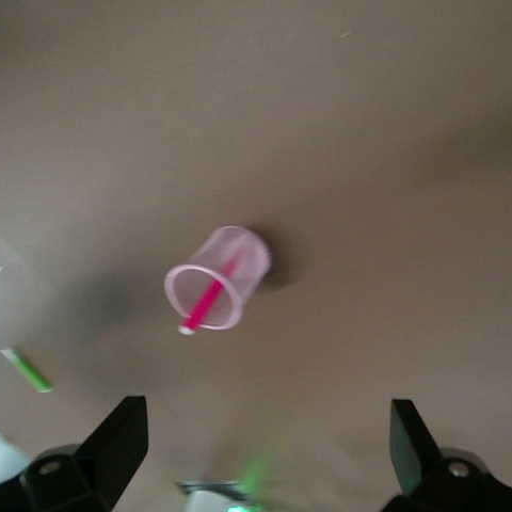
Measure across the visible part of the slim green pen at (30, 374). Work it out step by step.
Actual span ≈ 14.1 cm
Endpoints: (6, 348), (48, 392)
Span in pixels = √((48 - 6)² + (392 - 348)²) = 61 px
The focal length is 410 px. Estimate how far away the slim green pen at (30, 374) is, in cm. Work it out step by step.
Depth = focal length × actual span / span in pixels = 410 × 14.1 / 61 = 94.8 cm
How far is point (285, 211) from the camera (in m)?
0.481
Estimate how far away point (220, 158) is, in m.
0.470
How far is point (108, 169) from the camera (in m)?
0.532
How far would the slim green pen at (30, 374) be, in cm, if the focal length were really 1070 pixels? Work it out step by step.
Depth = focal length × actual span / span in pixels = 1070 × 14.1 / 61 = 247.3 cm
